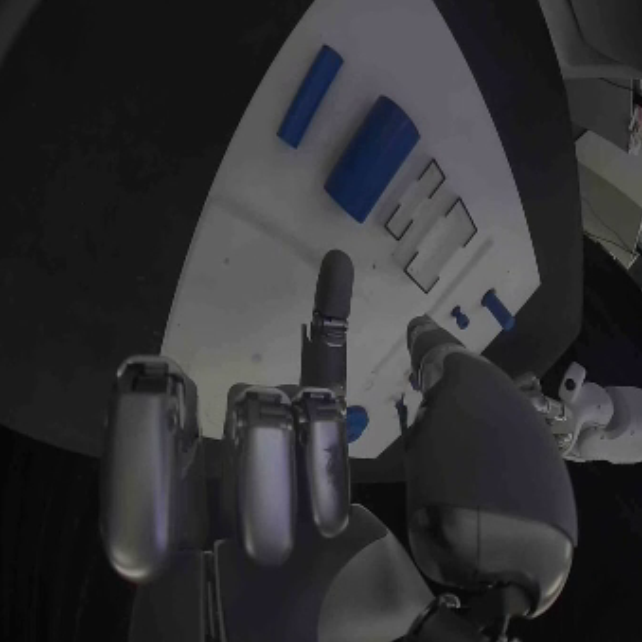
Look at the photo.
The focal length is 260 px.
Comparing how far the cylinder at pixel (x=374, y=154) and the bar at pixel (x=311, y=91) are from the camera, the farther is the cylinder.
